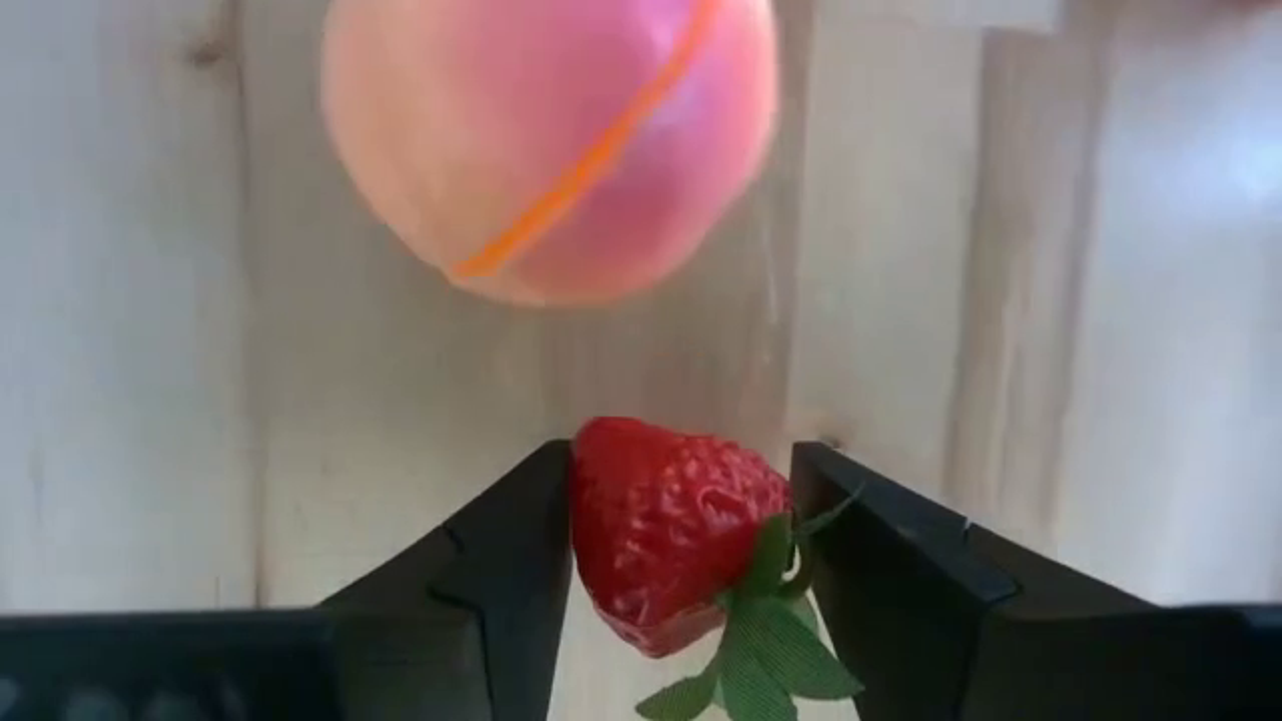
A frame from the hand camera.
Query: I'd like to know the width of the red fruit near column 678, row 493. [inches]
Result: I'd say 1 in.
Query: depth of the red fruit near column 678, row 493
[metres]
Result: Around 0.09 m.
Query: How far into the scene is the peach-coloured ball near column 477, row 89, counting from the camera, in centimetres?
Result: Approximately 6 cm.
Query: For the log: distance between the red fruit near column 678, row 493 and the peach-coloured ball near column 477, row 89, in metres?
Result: About 0.05 m.
